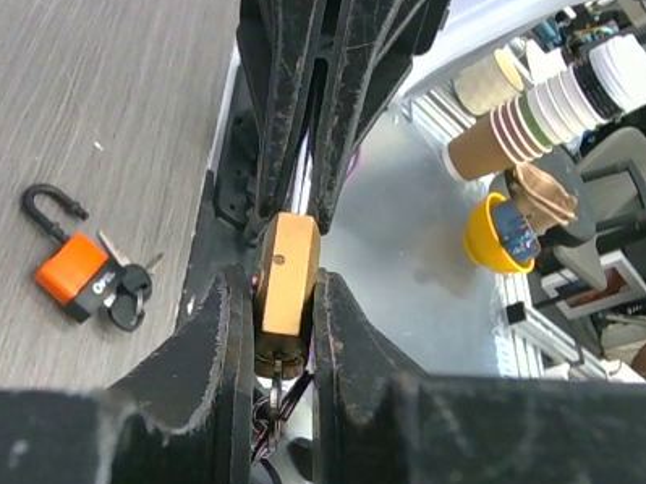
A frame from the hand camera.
**Question:** What is the Euclidean distance between pixel 627,240 and the small brass padlock at 289,269?
**Answer:** 347.3cm

**Question:** Okay, pixel 164,242 versus the small brass padlock at 289,269: which one's closer to the camera?
**Answer:** The small brass padlock at 289,269

**Question:** what depth is pixel 627,240 at
**Answer:** 324.2cm

**Question:** In this picture, how far from the camera is pixel 316,12?
**Answer:** 13.8cm

**Question:** Which is nearer to the camera, would you say: pixel 586,62 or pixel 149,250?
**Answer:** Pixel 149,250

**Question:** Tell me how far it is between pixel 164,242 and pixel 89,208.
**Answer:** 6.3cm

